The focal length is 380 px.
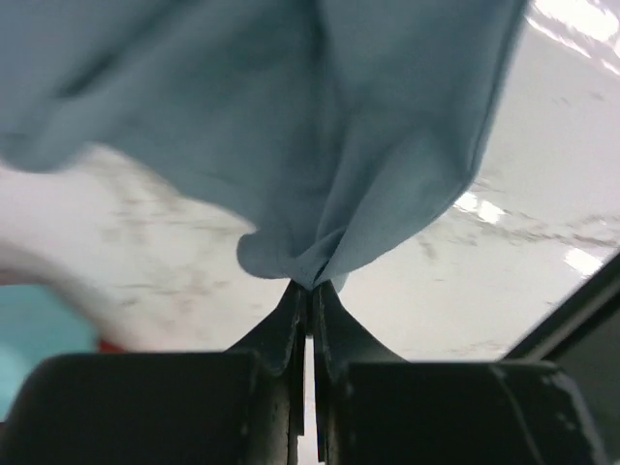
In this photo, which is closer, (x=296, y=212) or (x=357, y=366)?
(x=357, y=366)

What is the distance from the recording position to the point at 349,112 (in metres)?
0.211

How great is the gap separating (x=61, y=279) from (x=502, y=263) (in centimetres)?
35.2

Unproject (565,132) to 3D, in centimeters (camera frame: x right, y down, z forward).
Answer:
(13.8, -5.6, 20.7)

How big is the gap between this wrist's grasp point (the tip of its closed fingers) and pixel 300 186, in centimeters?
10.3

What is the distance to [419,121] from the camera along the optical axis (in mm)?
205

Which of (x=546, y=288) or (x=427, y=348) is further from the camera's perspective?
(x=427, y=348)

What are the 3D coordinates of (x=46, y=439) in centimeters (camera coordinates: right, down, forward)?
(-2.1, 1.6, 2.9)

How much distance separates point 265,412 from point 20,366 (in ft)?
1.028

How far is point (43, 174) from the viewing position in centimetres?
27.6

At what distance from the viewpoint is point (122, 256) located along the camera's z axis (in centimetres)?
30.1

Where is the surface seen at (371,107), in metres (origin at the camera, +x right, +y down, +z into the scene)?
(0.030, -0.069, 0.206)

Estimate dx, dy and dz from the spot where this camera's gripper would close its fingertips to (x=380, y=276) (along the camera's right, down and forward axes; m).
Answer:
(0.048, 0.012, 0.122)

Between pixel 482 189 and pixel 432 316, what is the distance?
10.3 centimetres

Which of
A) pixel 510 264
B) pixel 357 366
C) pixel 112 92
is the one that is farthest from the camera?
pixel 510 264

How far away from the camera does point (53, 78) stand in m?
0.220

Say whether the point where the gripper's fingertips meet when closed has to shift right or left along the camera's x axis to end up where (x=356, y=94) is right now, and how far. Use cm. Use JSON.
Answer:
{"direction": "right", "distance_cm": 2.3}

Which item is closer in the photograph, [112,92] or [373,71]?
[373,71]

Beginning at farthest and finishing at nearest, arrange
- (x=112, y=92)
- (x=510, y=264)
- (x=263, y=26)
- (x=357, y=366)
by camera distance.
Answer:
(x=510, y=264)
(x=112, y=92)
(x=263, y=26)
(x=357, y=366)

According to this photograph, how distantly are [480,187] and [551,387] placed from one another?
0.713ft

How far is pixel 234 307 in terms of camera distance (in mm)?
307

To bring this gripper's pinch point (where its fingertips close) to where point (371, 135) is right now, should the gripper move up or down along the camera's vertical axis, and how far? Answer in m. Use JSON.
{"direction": "up", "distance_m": 0.073}

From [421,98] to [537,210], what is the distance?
10.3cm

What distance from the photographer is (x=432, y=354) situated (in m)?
0.298

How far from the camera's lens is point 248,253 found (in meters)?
0.275

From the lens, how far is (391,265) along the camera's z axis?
0.873 ft

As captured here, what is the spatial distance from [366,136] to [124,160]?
0.167 m
